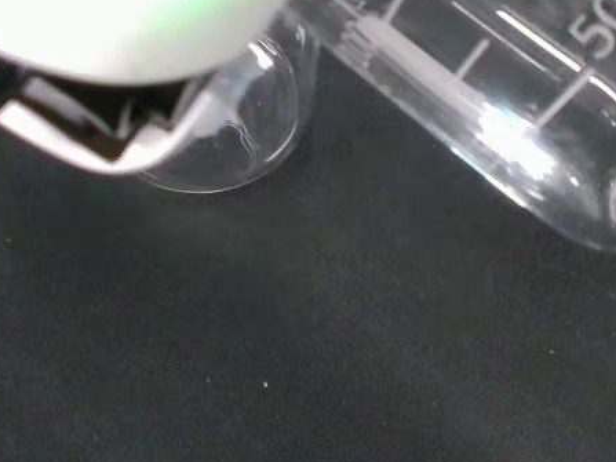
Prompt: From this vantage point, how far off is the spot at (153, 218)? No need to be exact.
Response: 22 centimeters

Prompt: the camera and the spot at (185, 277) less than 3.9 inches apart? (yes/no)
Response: no

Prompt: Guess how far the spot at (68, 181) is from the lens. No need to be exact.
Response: 23 centimeters

